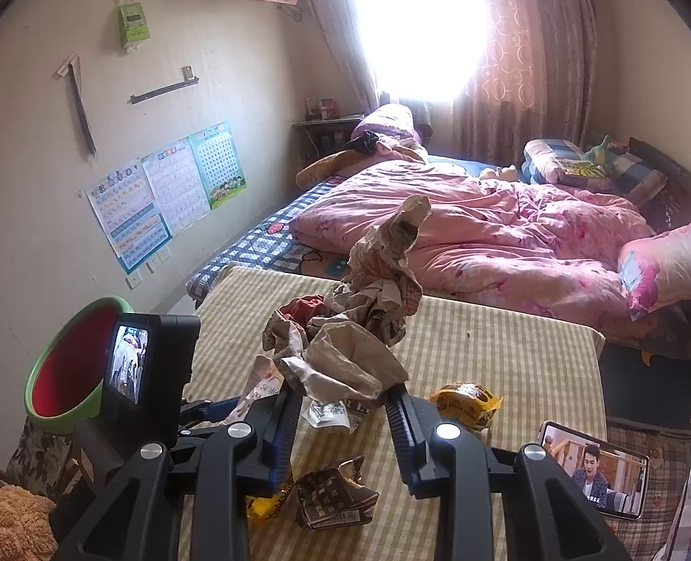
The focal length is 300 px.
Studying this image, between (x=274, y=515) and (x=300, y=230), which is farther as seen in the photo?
(x=300, y=230)

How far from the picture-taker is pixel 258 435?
7.3 cm

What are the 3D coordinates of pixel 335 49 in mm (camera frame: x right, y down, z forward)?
(-78, -2103, 2090)

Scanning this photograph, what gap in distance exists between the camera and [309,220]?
1.04 m

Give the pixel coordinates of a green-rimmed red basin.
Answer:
[71, 363]

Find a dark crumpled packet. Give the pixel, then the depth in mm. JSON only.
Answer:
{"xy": [336, 498], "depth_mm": 163}

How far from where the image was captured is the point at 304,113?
8.342 ft

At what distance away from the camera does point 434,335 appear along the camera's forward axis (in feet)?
1.03

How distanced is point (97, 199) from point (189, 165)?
667 mm

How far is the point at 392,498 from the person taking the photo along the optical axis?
186mm

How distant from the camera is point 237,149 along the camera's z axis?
76.85 inches

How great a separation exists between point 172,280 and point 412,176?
1.54 meters

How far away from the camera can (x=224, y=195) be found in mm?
1964

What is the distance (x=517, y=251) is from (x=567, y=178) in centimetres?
71.7

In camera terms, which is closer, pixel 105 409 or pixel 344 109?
pixel 105 409

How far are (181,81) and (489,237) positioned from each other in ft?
6.29

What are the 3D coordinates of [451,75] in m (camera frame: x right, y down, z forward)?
(0.859, -1.698, 1.898)

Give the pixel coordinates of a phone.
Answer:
(594, 474)

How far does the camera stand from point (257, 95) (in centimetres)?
196.2

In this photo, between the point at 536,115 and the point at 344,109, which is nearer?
the point at 536,115
